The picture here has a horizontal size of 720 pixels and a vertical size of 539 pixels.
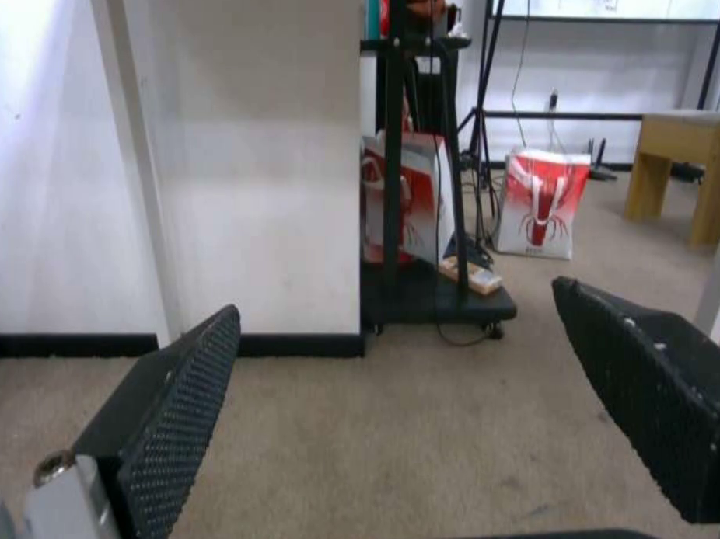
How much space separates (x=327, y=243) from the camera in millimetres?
853

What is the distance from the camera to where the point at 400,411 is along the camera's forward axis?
78.4 cm

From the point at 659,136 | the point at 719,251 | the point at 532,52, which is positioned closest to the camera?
the point at 719,251

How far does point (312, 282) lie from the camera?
0.880m

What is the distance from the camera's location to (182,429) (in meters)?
0.083

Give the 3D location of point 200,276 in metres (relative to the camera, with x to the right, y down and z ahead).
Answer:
(-0.361, 0.013, 0.868)

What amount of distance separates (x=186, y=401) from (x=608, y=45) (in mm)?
3309

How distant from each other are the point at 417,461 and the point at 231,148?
0.588 metres

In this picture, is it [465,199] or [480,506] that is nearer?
[480,506]

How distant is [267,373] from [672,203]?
94.72 inches

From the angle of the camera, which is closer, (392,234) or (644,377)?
(644,377)

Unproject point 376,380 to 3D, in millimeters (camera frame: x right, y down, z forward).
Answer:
(40, 189, 861)

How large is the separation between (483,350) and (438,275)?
22.8 cm

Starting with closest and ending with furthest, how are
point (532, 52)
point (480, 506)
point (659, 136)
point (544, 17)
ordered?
1. point (480, 506)
2. point (659, 136)
3. point (544, 17)
4. point (532, 52)

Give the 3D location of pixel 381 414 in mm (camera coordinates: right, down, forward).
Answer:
(45, 222, 775)

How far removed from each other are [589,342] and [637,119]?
3.282m

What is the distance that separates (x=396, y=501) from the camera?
0.615m

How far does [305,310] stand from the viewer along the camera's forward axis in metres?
0.900

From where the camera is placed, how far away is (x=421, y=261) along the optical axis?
1.167 metres

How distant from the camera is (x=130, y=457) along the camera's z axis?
0.221ft

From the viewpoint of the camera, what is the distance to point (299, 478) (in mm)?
647

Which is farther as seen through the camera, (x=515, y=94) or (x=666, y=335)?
(x=515, y=94)

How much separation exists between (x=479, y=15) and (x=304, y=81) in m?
2.118
